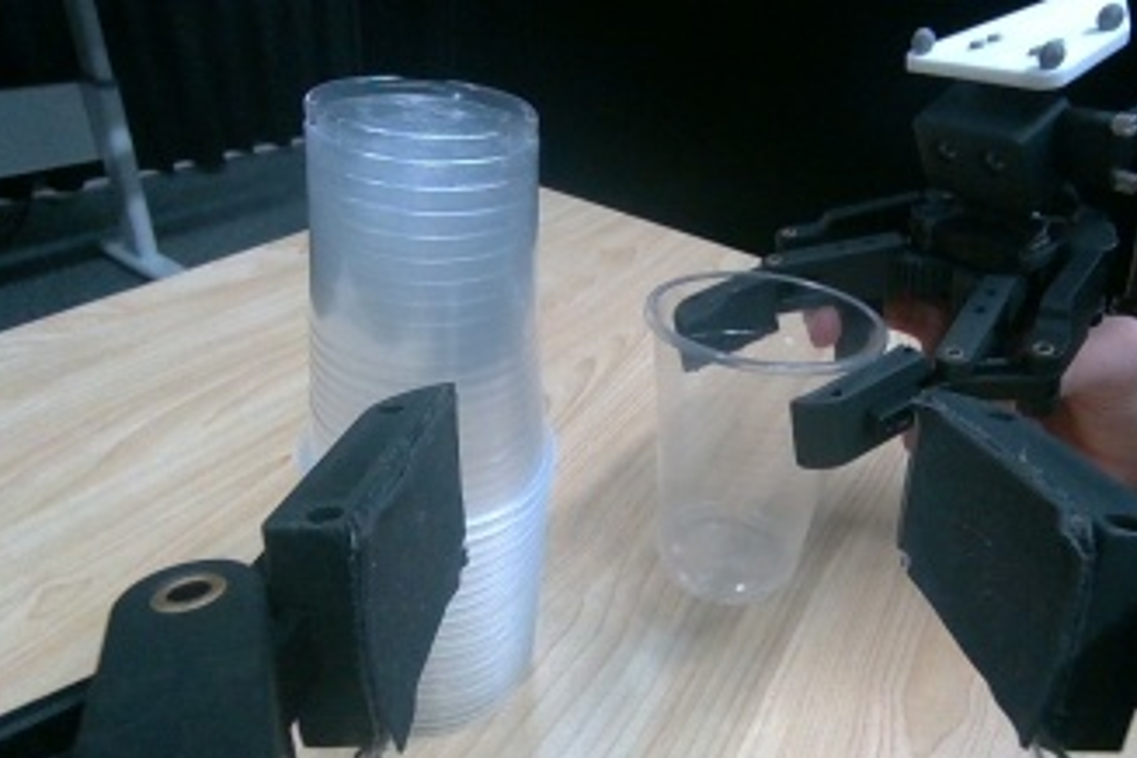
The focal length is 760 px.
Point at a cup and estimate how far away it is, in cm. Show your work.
Location: (714, 547)
Opposite edges: (762, 273), (780, 585)
Size in the image = √((780 - 762)² + (585 - 273)²) = 313 px
True size ≈ 10.4 cm
Distance = focal length × true size / size in the image = 760 × 10.4 / 313 = 25.3 cm
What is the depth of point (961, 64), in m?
0.22
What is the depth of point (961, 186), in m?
0.25
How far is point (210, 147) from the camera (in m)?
2.19
